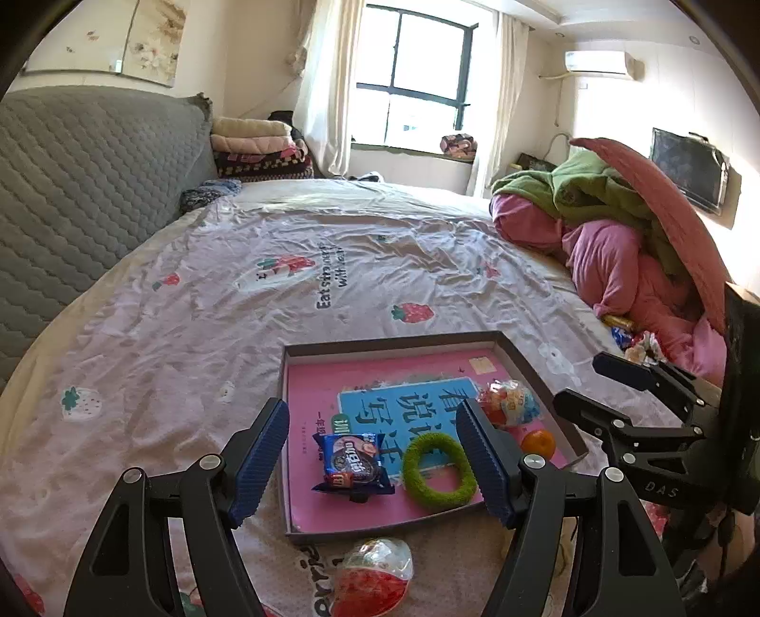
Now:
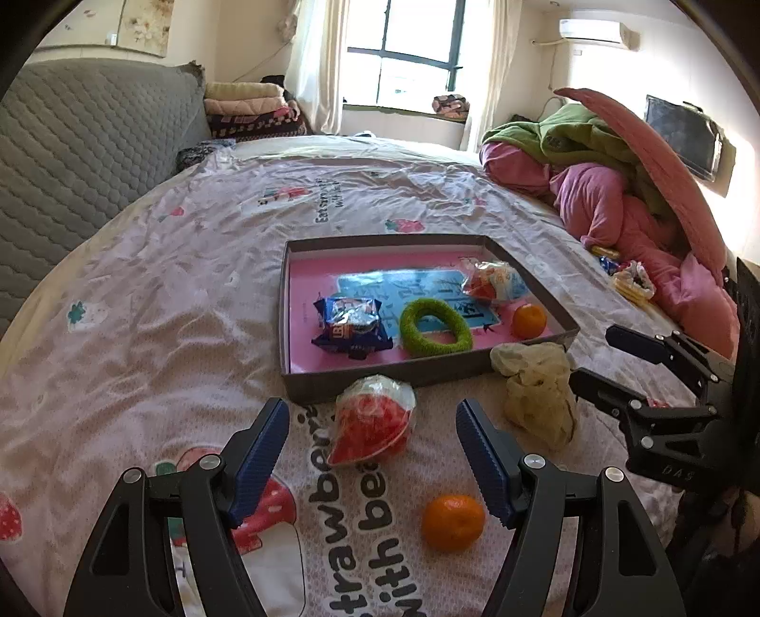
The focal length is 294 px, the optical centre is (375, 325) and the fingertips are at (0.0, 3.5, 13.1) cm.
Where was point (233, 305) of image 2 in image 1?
[229, 424]
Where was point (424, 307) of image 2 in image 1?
[429, 444]
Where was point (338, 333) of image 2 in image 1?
[338, 483]
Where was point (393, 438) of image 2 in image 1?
[390, 607]
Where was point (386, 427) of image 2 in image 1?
[384, 599]
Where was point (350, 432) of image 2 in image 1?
[350, 600]
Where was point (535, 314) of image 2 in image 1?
[544, 443]
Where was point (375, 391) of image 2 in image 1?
[374, 566]
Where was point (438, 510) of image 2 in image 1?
out of view
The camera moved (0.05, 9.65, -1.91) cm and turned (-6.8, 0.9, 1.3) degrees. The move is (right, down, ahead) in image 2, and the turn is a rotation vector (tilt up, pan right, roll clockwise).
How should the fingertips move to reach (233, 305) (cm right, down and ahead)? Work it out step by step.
Match in image 1: (229, 424)
Lens distortion: too large to triangulate
Depth by eye ≈ 29.2 cm
Right of the camera ≈ -15.4 cm
Down from the camera ≈ -2.2 cm
Offset = (right, down, depth) - fingertips = (-15.4, -2.2, 29.2) - (0.0, 3.5, 13.1) = (-15.4, -5.7, 16.1) cm
Between the fingers? no
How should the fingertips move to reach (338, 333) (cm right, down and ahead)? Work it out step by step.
Match in image 1: (338, 483)
Lens distortion: too large to triangulate
Depth by eye ≈ 24.6 cm
Right of the camera = (x - centre x) × depth / focal length = (338 - 375) × 24.6 / 294 = -3.1 cm
Down from the camera = (y - centre y) × depth / focal length = (333 - 325) × 24.6 / 294 = 0.7 cm
Offset = (right, down, depth) - fingertips = (-3.1, 0.7, 24.6) - (0.0, 3.5, 13.1) = (-3.1, -2.8, 11.5) cm
Between the fingers? no
